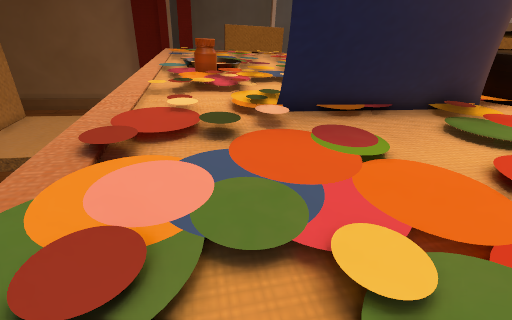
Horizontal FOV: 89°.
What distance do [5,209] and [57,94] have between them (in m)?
3.605

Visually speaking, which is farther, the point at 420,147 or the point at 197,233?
the point at 420,147

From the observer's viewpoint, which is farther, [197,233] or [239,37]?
[239,37]

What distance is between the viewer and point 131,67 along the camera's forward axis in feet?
9.884

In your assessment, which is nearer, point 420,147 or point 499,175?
point 499,175

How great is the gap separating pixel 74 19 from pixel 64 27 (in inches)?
5.38

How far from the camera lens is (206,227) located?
13.9 centimetres

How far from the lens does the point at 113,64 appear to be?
2.958 metres

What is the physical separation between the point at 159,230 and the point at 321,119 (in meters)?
0.291

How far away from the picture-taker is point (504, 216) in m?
0.161

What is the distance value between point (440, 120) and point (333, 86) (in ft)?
0.570

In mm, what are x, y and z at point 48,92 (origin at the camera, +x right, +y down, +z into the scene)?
(-2346, -763, 2934)

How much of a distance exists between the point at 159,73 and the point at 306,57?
455mm

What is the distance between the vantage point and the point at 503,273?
12.1cm

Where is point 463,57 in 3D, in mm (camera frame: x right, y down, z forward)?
(329, -162, 411)

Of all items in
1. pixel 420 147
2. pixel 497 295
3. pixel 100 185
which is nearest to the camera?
pixel 497 295

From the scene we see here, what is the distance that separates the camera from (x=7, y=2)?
8.293 feet

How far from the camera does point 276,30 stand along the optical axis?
83.08 inches

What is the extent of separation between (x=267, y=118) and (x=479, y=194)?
0.242 meters

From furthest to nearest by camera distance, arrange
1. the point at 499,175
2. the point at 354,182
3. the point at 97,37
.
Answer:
1. the point at 97,37
2. the point at 499,175
3. the point at 354,182

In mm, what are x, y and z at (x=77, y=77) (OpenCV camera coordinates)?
(-2019, -933, 2934)

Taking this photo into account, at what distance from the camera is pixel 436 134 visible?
1.099 feet

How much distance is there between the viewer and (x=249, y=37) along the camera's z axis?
6.848ft
